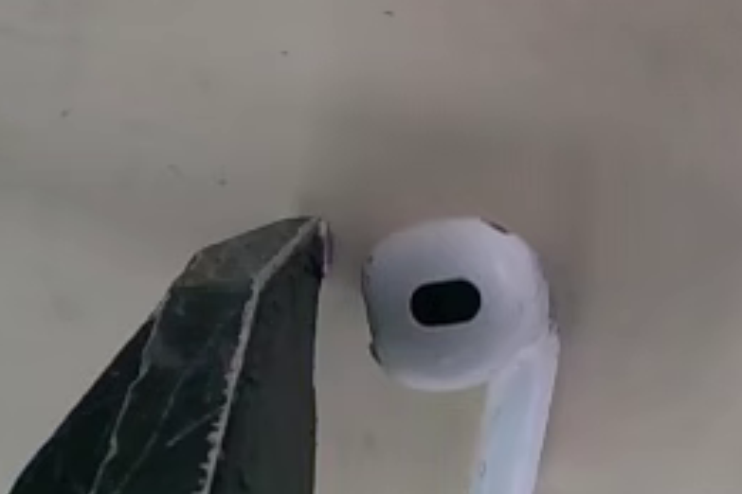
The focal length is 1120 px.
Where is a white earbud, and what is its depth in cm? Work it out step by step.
Position in the image: (459, 296)
Edge pixels: (412, 385), (557, 356)
Apparent size = sqrt((557 - 412)**2 + (385 - 356)**2) = 148 px
Actual size ~ 1.4 cm
Depth = focal length * actual size / apparent size = 1120 * 1.4 / 148 = 10.6 cm
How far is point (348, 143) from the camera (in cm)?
9.7
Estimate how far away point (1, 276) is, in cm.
10.0
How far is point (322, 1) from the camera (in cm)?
9.5
